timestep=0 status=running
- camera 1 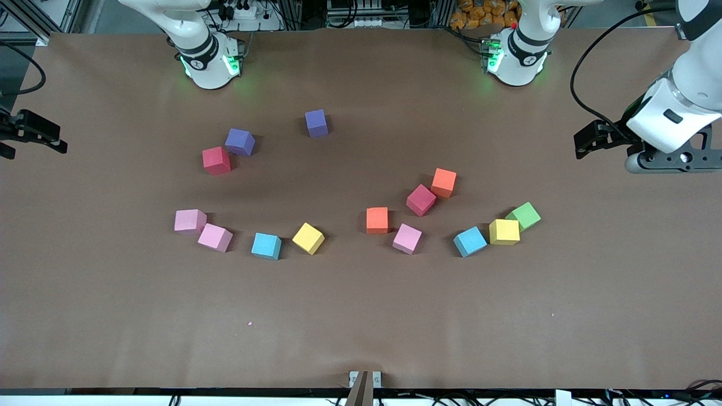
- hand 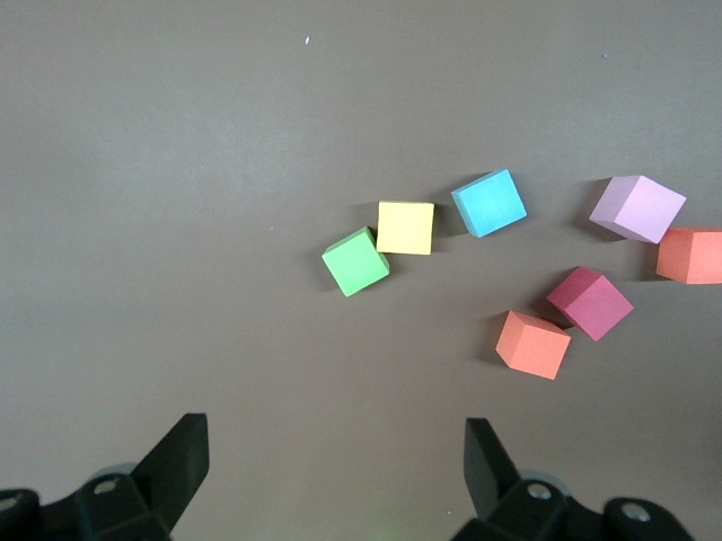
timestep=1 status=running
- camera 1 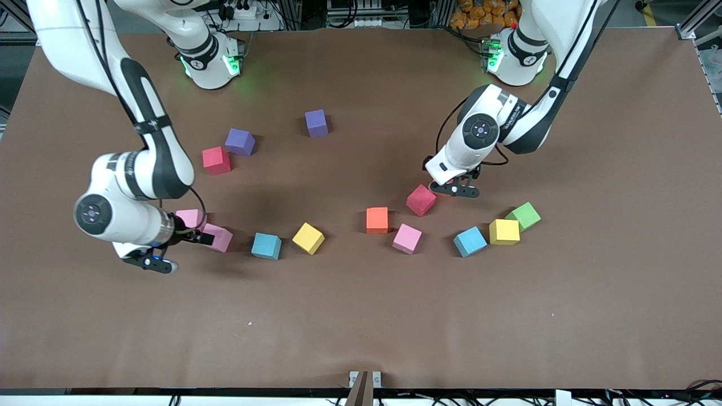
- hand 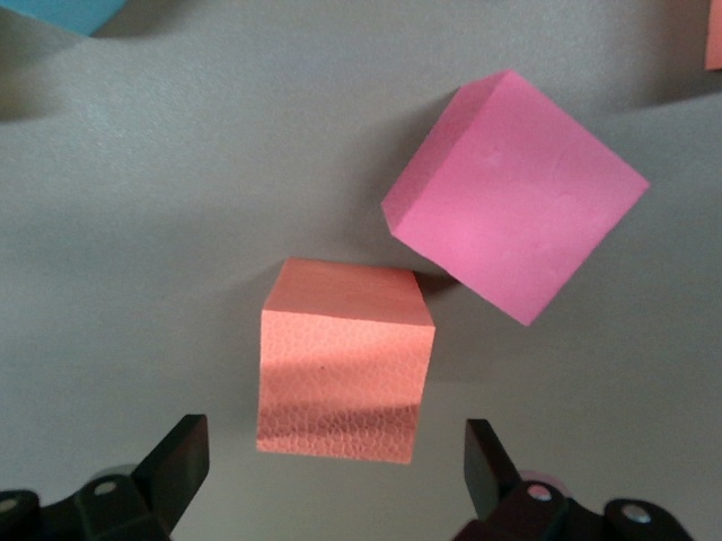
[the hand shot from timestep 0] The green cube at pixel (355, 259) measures six centimetres across.
